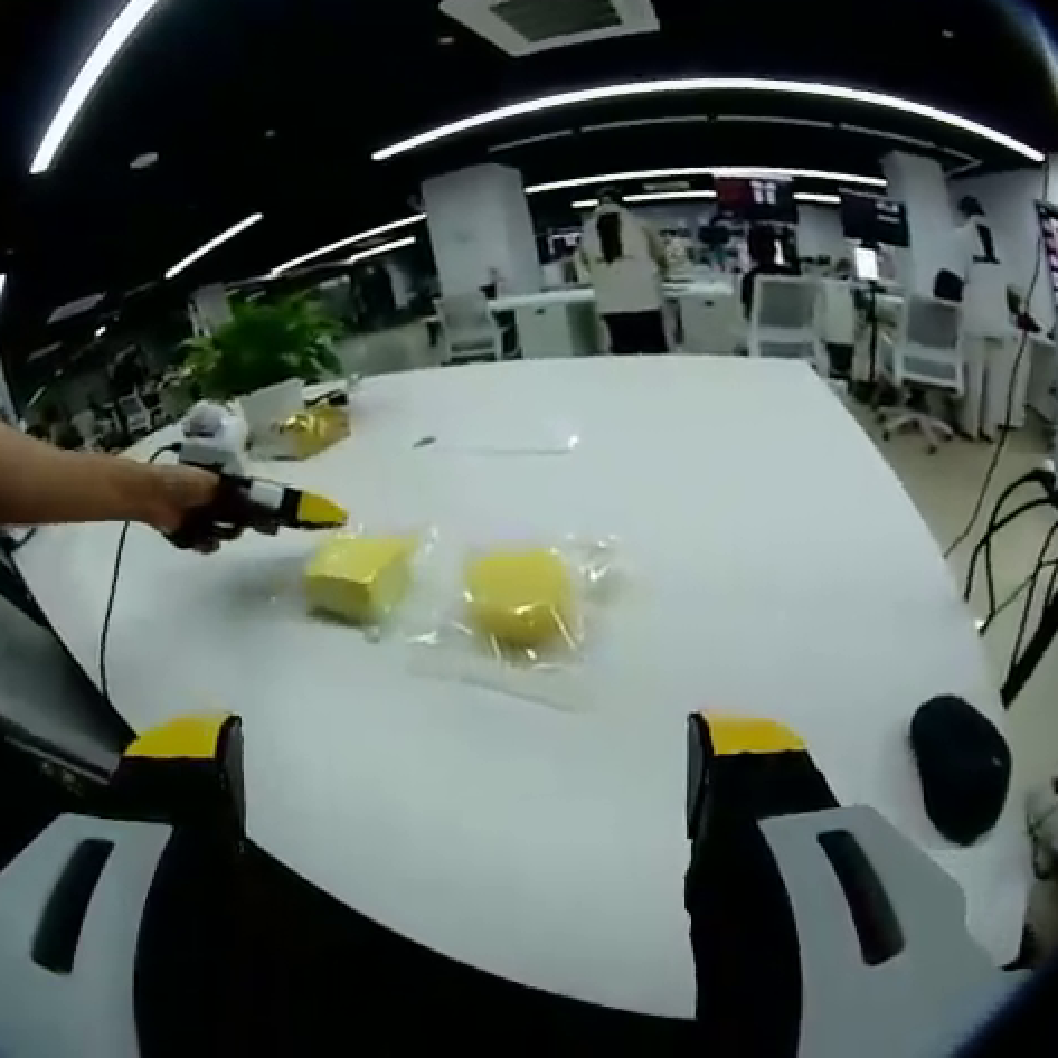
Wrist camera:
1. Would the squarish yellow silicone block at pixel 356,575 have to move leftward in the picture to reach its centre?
No
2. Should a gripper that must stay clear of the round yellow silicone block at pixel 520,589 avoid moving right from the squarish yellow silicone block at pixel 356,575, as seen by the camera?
Yes
